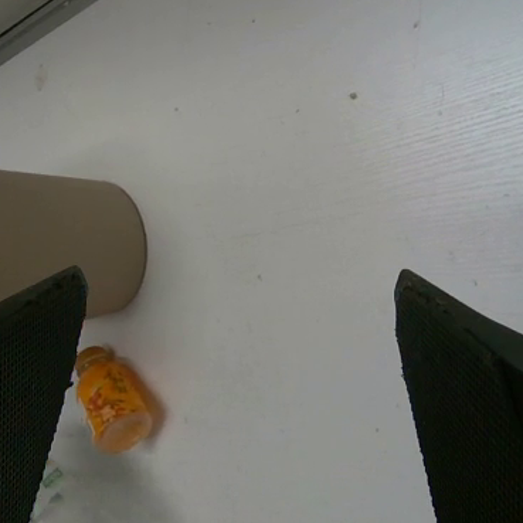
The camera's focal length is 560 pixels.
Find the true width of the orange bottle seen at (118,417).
roughly 6.0 cm
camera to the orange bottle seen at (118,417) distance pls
About 56.2 cm from the camera.
